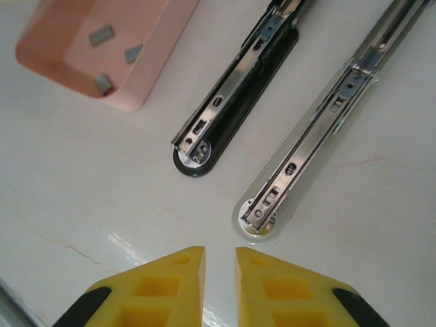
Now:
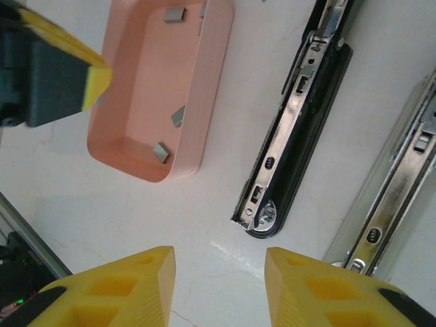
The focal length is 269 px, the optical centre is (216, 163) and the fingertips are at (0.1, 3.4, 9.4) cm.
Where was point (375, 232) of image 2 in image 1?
[292, 167]
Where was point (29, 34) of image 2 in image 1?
out of view
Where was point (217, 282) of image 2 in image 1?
[135, 217]
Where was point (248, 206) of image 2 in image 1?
[190, 135]
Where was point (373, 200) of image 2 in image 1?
[294, 143]
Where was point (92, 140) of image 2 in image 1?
[23, 50]
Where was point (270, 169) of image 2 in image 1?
[216, 107]
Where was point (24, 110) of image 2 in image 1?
out of view
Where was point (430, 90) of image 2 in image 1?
[347, 69]
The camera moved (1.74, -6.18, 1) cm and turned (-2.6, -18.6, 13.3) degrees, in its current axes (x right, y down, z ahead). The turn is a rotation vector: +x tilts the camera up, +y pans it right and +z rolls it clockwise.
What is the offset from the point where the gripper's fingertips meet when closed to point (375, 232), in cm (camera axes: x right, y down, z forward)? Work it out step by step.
Match in image 1: (292, 167)
Lens distortion: small
Corrected for the turn = (292, 167) rotated by (2.6, 18.6, -13.3) degrees = (396, 123)
Parallax in y = 123 − 232 = -109 px
Pixels from centre = 123 − 163 = -40 px
Depth = (focal length × move down − pixels from centre × move ahead) ÷ parallax = (269 × (-6.18) − (-40) × 1) ÷ (-109) = (-1662.42 − (-40)) ÷ (-109) = -1622.42 ÷ (-109) = 14.9 cm
Right of the camera = (x − centre x) × depth ÷ focal length = (375 − 216) × 14.9 ÷ 269 = 8.8 cm
Down from the camera = (y − centre y) × depth ÷ focal length = (232 − 163) × 14.9 ÷ 269 = 3.8 cm
Offset = (right, down, depth) − fingertips = (8.8, 3.8, 14.9) − (0.1, 3.4, 9.4) = (8.7, 0.4, 5.5) cm
Between the fingers? no
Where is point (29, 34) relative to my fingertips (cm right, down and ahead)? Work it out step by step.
Match in image 1: out of view, so can't triangulate
Depth ≈ 14.7 cm
Right of the camera ≈ -10.4 cm
Down from the camera ≈ -7.2 cm
Offset = (right, down, depth) − fingertips = (-10.4, -7.2, 14.7) − (0.1, 3.4, 9.4) = (-10.5, -10.6, 5.3) cm
Between the fingers? no
